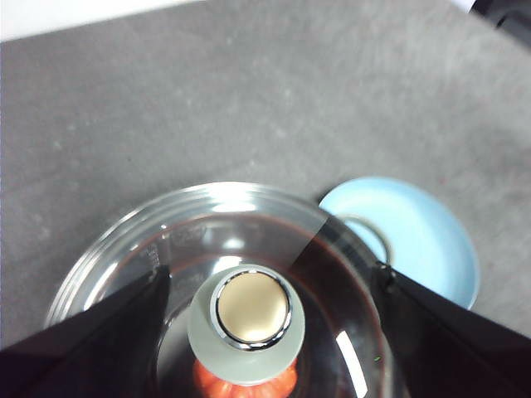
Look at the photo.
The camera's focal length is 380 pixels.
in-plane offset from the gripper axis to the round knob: left by 11 millimetres, down by 57 millimetres
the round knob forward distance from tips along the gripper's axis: 57 millimetres
